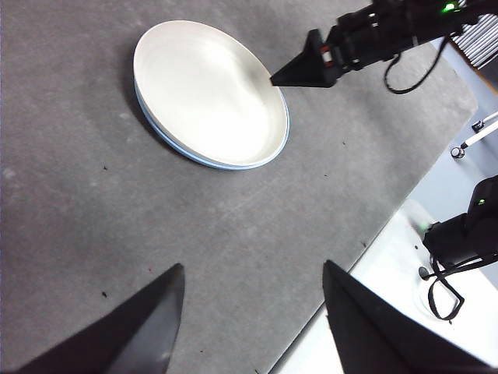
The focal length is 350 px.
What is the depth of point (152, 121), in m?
0.388
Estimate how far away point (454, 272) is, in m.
0.507
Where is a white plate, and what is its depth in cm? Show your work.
Position in the image: (208, 97)
Edges: (145, 33), (270, 159)
Apparent size = √((270 - 145)² + (159 - 33)²) = 177 px
Real size ≈ 21.0 cm
Depth = focal length × real size / apparent size = 350 × 21.0 / 177 = 41.5 cm
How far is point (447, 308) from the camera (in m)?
0.498
